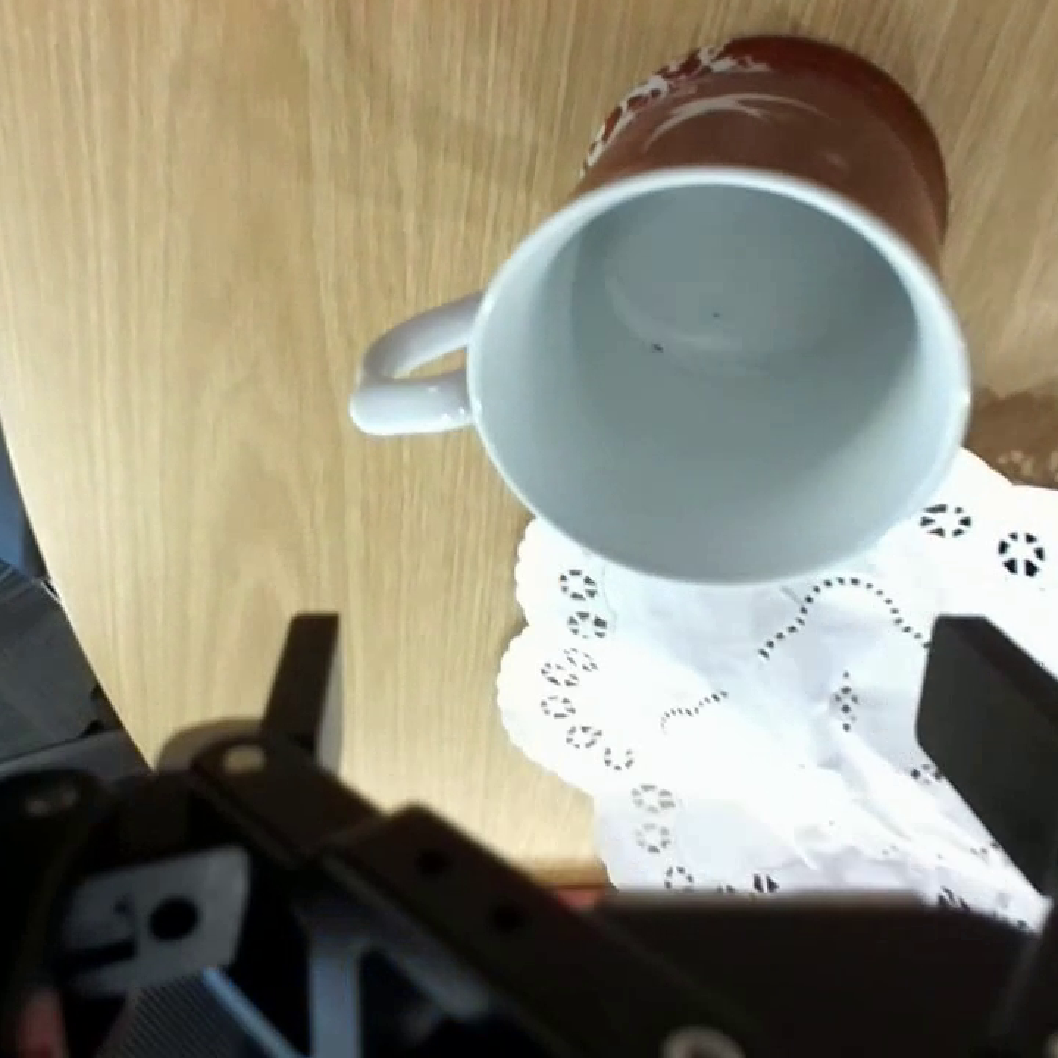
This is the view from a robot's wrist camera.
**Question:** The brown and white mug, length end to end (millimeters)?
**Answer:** 126 millimetres

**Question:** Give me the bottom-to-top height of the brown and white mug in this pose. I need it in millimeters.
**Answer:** 91 millimetres

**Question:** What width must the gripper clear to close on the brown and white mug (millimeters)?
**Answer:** 89 millimetres

